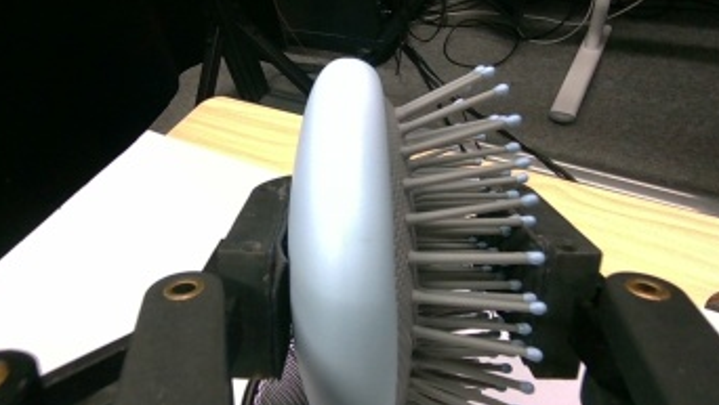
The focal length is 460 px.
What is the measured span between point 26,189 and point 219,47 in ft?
2.14

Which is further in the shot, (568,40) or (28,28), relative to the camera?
(568,40)

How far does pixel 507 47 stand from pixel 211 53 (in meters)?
1.00

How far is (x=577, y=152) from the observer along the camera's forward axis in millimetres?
1245

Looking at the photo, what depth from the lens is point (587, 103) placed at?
4.458 feet

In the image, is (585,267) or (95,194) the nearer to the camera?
(585,267)

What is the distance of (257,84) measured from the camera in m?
1.57

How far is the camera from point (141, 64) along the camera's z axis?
4.167 feet

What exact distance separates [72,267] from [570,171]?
1.15 metres

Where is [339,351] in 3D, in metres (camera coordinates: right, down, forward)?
(-0.003, 0.022, 0.069)

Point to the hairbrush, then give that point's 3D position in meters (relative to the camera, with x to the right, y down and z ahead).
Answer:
(341,248), at (-0.003, 0.007, 0.067)

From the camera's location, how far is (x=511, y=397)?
0.887 feet

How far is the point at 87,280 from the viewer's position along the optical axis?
37.4cm

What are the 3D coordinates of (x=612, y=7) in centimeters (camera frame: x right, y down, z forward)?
(91.4, -70.7, 163.0)

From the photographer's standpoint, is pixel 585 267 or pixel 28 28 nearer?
pixel 585 267

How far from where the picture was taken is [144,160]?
1.520 ft

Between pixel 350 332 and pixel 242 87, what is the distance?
160.5 centimetres

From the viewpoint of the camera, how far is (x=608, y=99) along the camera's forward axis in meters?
1.35
